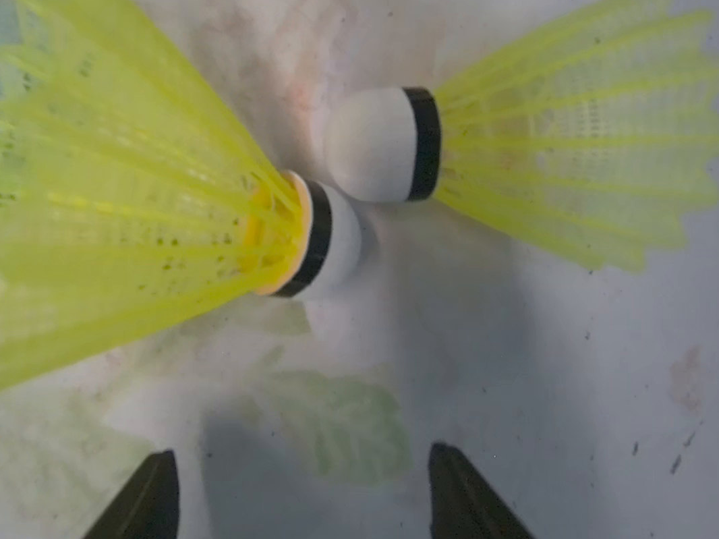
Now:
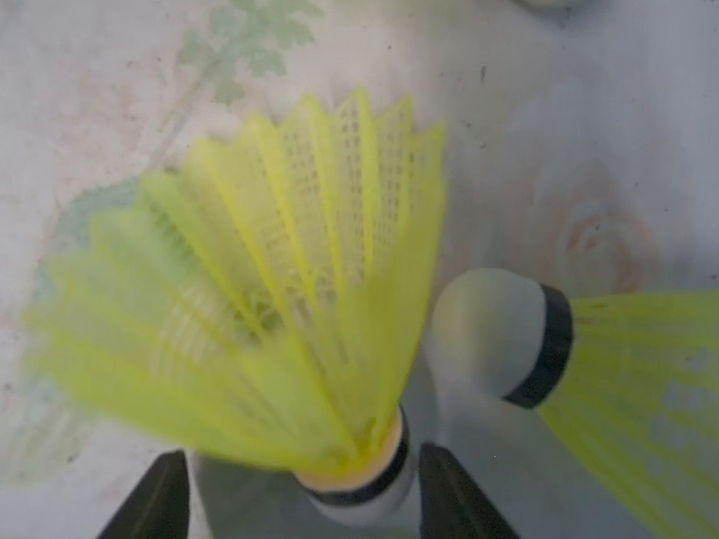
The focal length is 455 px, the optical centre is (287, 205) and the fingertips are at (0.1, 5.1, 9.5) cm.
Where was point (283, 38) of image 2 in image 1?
out of view
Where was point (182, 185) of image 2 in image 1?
[93, 10]
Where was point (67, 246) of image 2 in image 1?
out of view
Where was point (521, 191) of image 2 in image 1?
[421, 62]
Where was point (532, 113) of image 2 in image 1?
out of view
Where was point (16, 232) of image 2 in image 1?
out of view
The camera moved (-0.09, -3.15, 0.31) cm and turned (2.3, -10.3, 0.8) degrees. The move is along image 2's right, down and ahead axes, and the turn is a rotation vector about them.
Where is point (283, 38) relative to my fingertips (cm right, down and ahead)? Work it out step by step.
Same point in image 1: out of view, so can't triangulate
Estimated depth ≈ 10.8 cm
Right of the camera ≈ -0.1 cm
Down from the camera ≈ -3.7 cm
Offset = (right, down, depth) - fingertips = (-0.1, -3.7, 10.8) - (0.1, 5.1, 9.5) = (-0.2, -8.8, 1.3) cm
Between the fingers? no
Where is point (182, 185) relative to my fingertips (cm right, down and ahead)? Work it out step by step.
Same point in image 1: (93, 10)
Lens distortion: small
Without the rotation = (93, 10) rotated by (-2.3, 10.3, -0.8) degrees = (184, 44)
Shift in y = 44 - 185 = -141 px
Pixels from centre = 44 - 205 = -161 px
Depth = (focal length * move down - pixels from centre * move ahead) / shift = (455 * (-3.15) - (-161) * 0.31) / (-141) = (-1433.25 - (-49.91)) / (-141) = -1383.34 / (-141) = 9.8 cm
Right of the camera = (x - centre x) * depth / focal length = (182 - 287) * 9.8 / 455 = -2.3 cm
Down from the camera = (y - centre y) * depth / focal length = (185 - 205) * 9.8 / 455 = -0.4 cm
Offset = (right, down, depth) - fingertips = (-2.3, -0.4, 9.8) - (0.1, 5.1, 9.5) = (-2.4, -5.5, 0.3) cm
Between the fingers? no
